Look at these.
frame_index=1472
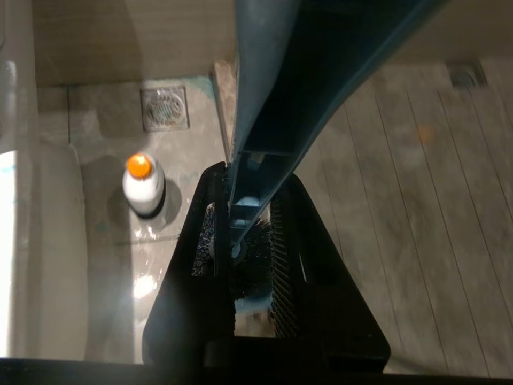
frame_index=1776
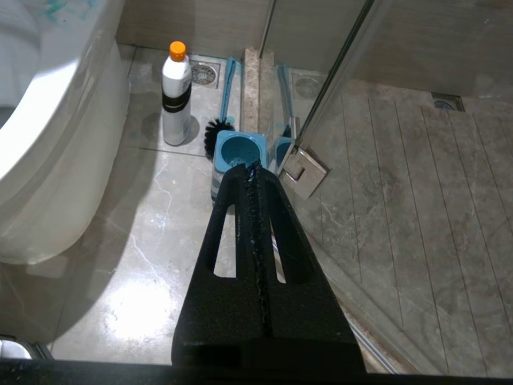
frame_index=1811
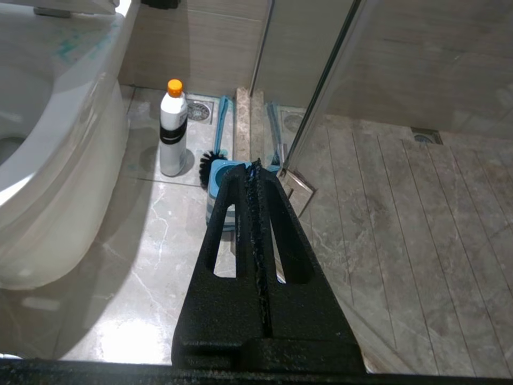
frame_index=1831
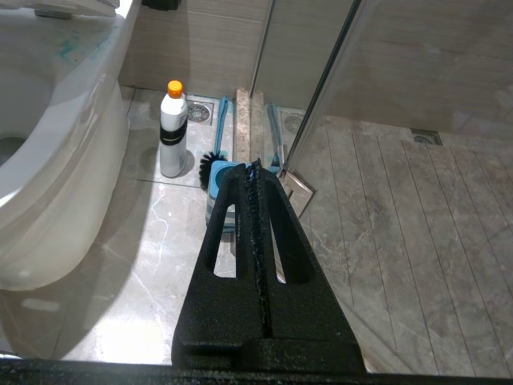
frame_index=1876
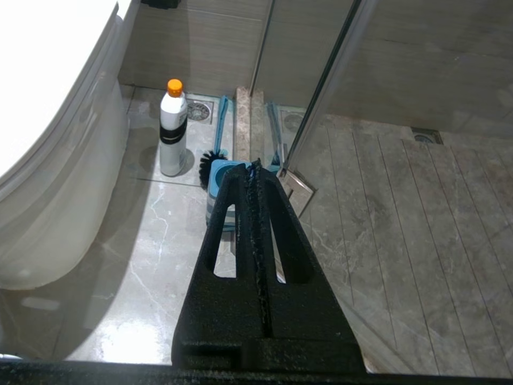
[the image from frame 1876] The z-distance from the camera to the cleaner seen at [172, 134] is eighty centimetres.
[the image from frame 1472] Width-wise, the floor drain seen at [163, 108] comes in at ten centimetres.
